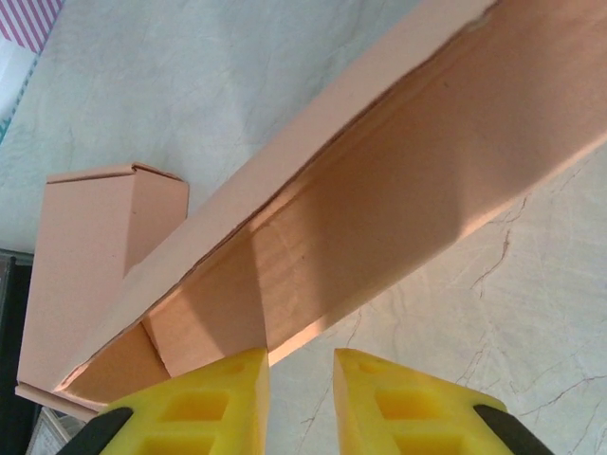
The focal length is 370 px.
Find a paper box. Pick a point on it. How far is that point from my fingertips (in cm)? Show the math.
Where the fingertips would meet: at (301, 369), depth ≈ 9.3 cm
Paper box: at (106, 217), depth ≈ 23.0 cm
Forward = object depth - fingertip depth = 23.0 - 9.3 = 13.7 cm
Right of the fingertips ≈ -12.0 cm
Down from the fingertips ≈ -4.2 cm
Distance = √(forward² + right² + down²) = √(13.7² + (-12.0)² + (-4.2)²) = 18.7 cm
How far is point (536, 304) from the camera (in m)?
0.150
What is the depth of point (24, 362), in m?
0.254
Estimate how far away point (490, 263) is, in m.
0.160
